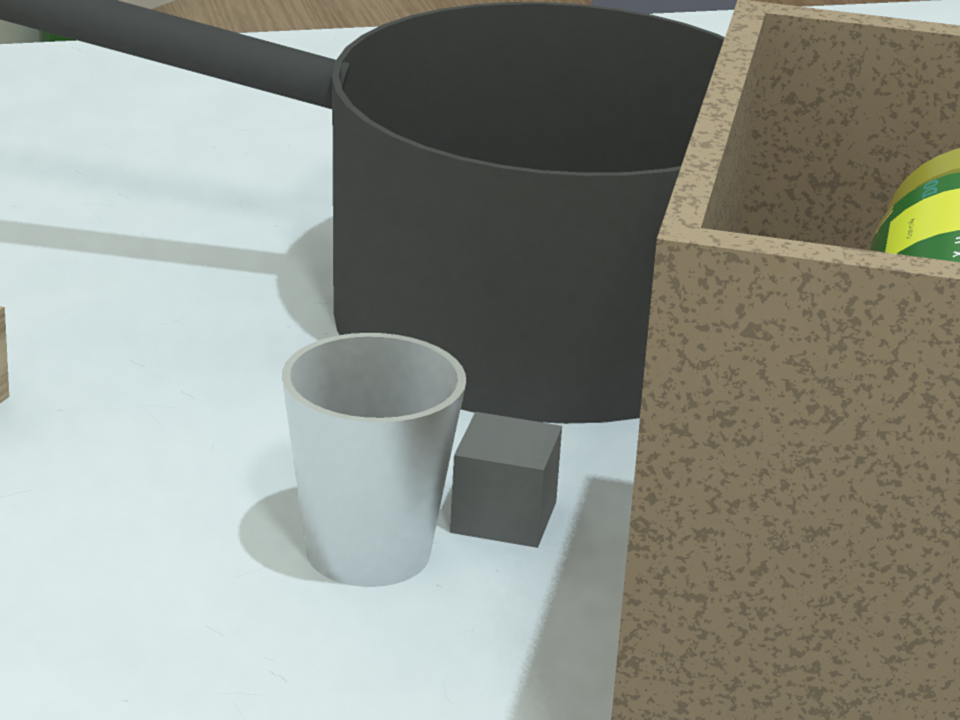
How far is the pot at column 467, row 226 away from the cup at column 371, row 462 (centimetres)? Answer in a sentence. In the real scene, the pot at column 467, row 226 and the cup at column 371, row 462 are separated by 14.8 cm, point to point.
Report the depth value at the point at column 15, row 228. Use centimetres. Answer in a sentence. From where the picture was taken, the point at column 15, row 228 is about 112.4 cm away.
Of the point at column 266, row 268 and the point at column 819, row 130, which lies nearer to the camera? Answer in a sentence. In this photo, of the point at column 266, row 268 and the point at column 819, row 130, the one closer to the camera is the point at column 819, row 130.
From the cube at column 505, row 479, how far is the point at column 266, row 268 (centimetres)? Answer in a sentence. Measured in 3D, the distance from the cube at column 505, row 479 to the point at column 266, row 268 is 25.3 cm.
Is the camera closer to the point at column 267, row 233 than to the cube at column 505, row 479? No
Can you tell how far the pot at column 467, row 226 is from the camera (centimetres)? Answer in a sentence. The estimated depth of the pot at column 467, row 226 from the camera is 94.9 cm.
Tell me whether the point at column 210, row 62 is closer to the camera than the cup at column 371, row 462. No
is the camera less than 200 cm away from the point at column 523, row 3 Yes
